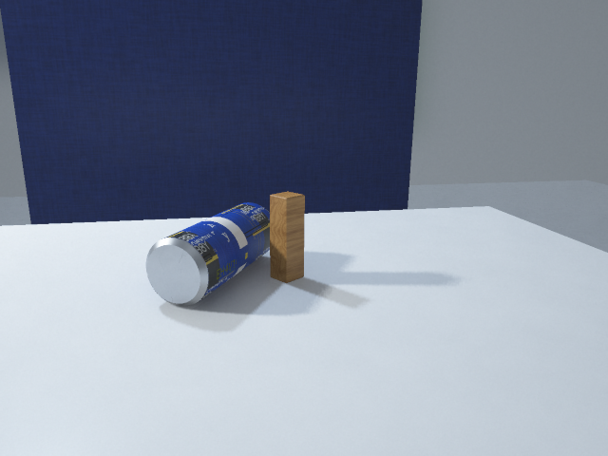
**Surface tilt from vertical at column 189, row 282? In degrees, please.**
0°

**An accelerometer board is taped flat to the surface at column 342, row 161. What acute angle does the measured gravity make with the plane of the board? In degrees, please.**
0°

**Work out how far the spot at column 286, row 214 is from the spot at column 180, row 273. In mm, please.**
96 mm

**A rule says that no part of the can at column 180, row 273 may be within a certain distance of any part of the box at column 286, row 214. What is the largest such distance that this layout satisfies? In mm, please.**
14 mm

